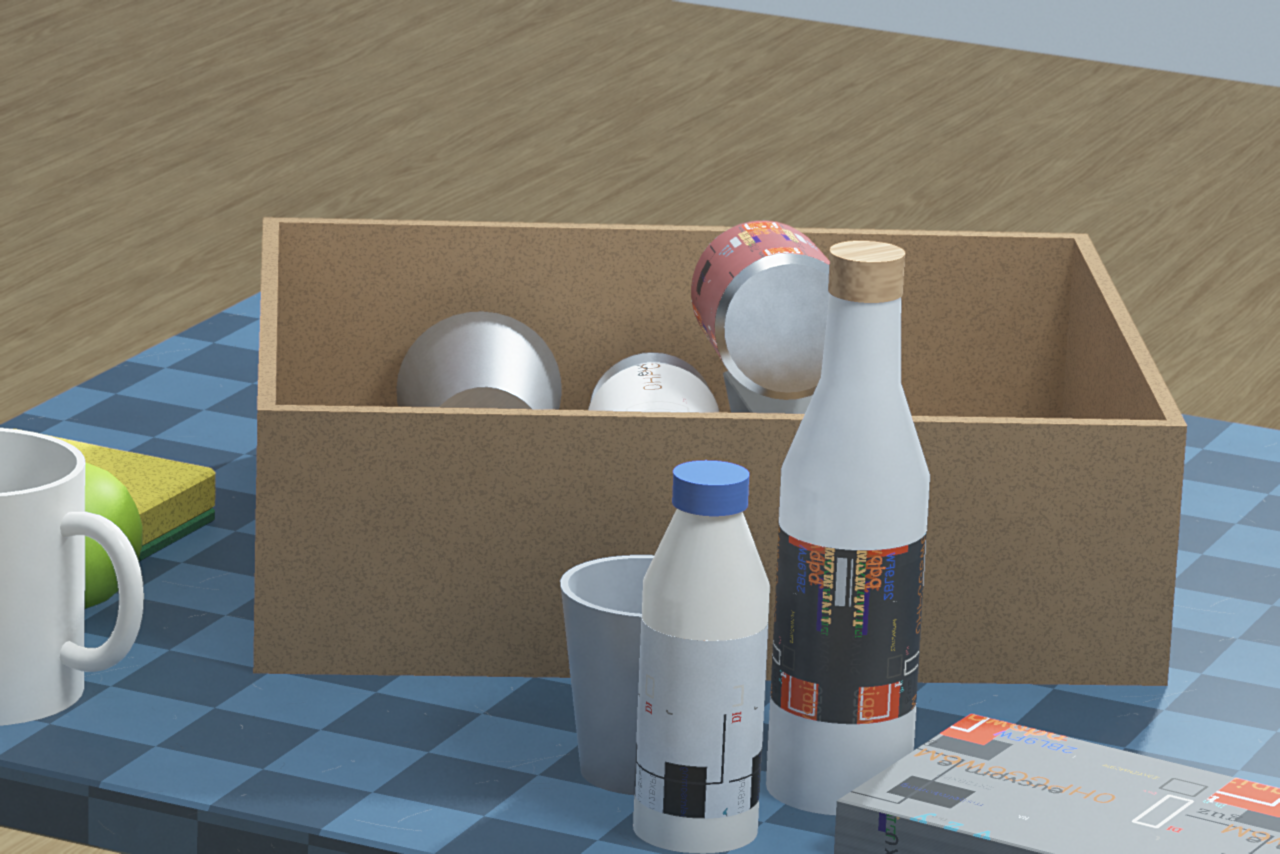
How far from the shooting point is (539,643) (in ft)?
7.301

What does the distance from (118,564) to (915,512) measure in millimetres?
336

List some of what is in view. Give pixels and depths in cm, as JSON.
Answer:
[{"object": "mug", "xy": [52, 578], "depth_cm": 214.7}]

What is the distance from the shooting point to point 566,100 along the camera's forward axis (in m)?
6.586

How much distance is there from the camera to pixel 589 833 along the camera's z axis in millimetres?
2065

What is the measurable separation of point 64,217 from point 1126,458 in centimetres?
387.4

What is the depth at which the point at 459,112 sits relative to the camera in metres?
6.508

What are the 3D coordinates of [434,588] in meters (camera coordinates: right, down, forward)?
(-0.089, 0.070, 2.214)

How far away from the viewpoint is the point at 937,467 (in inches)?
87.06

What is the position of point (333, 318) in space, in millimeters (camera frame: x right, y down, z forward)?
(-148, -52, 2479)

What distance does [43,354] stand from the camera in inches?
215.45

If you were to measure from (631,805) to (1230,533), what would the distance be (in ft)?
1.527

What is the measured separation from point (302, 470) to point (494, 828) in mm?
210

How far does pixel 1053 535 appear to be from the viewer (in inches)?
87.57

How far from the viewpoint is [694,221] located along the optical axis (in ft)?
19.901

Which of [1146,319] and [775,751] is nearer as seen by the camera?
[775,751]

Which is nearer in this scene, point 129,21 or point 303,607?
point 303,607
